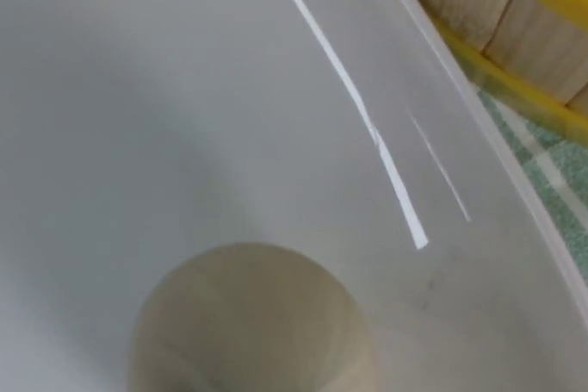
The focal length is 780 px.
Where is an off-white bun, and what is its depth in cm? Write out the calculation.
Pixel: (250, 332)
Endpoints: (128, 380), (374, 380)
Span in pixels = 374 - 128 = 246 px
True span ≈ 4.1 cm
Distance = focal length × true span / span in pixels = 780 × 4.1 / 246 = 13.0 cm
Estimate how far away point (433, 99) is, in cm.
15.5
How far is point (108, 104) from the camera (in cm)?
18.1
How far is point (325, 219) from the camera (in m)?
0.168
